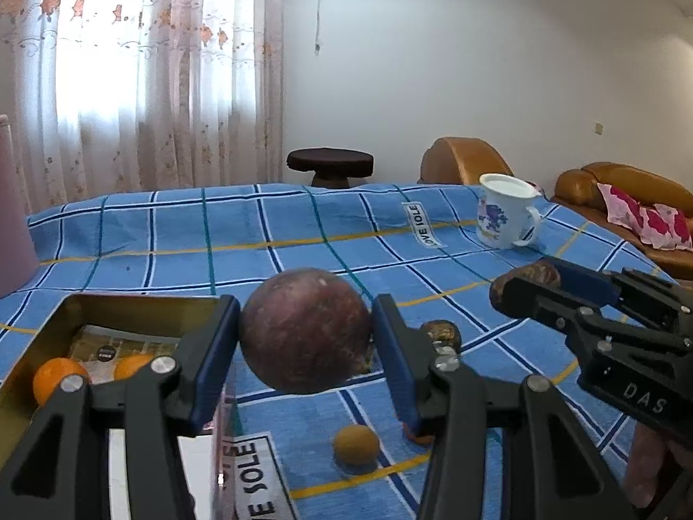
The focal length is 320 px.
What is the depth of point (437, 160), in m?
1.654
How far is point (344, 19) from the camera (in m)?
2.220
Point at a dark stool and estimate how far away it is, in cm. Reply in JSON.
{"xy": [330, 165], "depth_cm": 210.1}
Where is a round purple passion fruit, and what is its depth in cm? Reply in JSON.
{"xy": [303, 330], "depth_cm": 9.7}
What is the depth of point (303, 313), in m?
0.099
